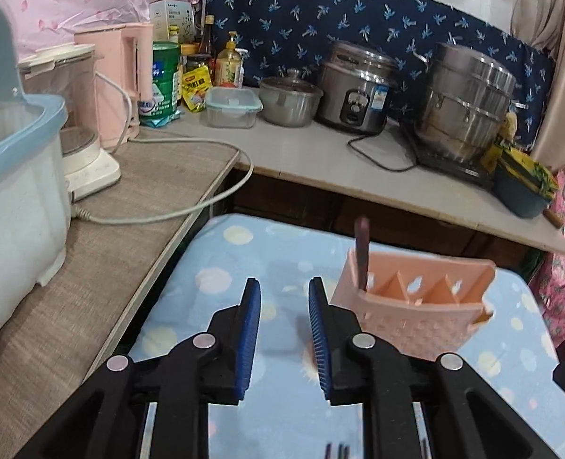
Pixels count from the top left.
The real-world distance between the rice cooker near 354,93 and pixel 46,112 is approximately 0.753 m.
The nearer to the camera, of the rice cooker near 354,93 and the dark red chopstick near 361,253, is the dark red chopstick.
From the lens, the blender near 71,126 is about 0.421 m away.
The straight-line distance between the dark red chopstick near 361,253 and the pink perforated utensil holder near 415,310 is 0.084 m.
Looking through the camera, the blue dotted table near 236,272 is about 0.409 m away.
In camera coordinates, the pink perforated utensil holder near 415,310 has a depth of 0.219 m.
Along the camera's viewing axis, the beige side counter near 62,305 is 0.237 m out.
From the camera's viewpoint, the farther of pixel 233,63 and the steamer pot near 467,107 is pixel 233,63.
